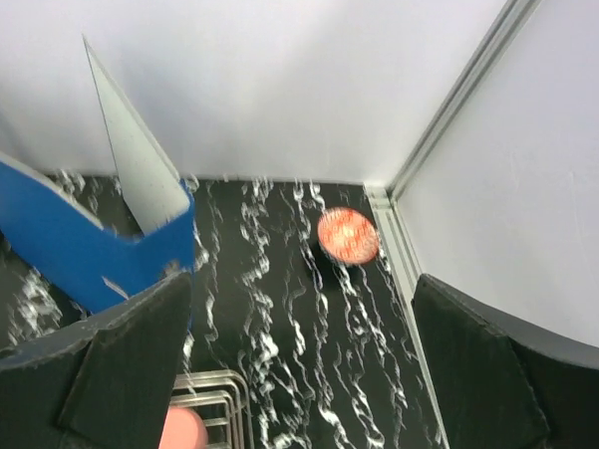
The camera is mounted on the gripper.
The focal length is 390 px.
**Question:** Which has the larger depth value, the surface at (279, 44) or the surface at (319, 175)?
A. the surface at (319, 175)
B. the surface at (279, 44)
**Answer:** A.

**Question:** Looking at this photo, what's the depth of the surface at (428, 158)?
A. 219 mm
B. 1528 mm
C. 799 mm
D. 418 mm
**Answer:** C.

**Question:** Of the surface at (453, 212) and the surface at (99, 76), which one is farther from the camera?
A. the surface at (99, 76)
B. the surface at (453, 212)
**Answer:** B.

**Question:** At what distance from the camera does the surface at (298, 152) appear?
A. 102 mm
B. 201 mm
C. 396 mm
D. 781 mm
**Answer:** D.

